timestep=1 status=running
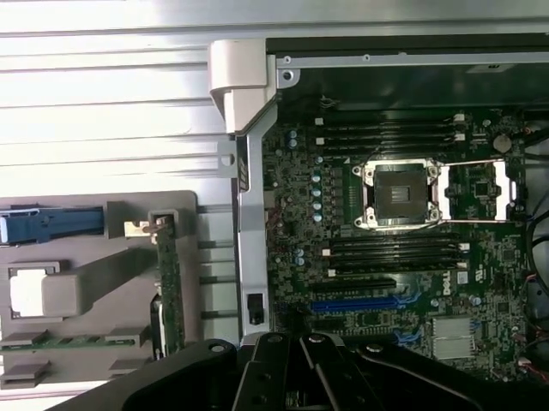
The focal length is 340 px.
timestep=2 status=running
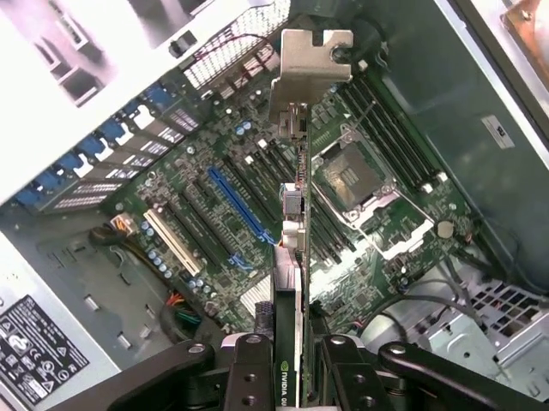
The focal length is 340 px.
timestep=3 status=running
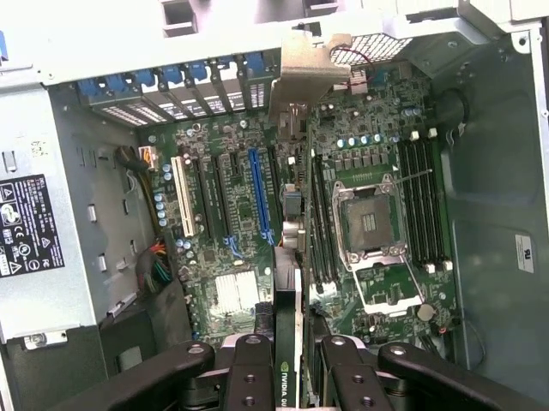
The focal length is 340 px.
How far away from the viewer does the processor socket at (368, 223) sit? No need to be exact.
38 centimetres
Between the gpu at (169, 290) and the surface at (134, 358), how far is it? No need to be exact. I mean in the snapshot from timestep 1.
13 centimetres
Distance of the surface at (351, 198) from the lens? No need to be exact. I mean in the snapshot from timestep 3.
38 centimetres
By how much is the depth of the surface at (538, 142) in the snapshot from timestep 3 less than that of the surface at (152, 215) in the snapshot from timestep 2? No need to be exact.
13 centimetres
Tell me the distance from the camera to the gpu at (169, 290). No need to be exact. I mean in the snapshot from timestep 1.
31 centimetres
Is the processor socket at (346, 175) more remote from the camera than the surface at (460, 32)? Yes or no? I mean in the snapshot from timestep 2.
yes
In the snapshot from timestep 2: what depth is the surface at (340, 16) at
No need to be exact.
35 centimetres
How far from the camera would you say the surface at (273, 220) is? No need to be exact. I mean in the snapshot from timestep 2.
37 centimetres
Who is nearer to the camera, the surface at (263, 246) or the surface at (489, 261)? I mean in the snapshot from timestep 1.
the surface at (263, 246)
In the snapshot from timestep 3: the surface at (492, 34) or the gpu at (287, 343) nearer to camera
the gpu at (287, 343)
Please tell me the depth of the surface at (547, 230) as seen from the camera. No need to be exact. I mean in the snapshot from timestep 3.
24 centimetres
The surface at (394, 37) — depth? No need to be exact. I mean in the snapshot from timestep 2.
30 centimetres
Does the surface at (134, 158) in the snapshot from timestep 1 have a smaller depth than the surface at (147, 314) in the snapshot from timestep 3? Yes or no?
no
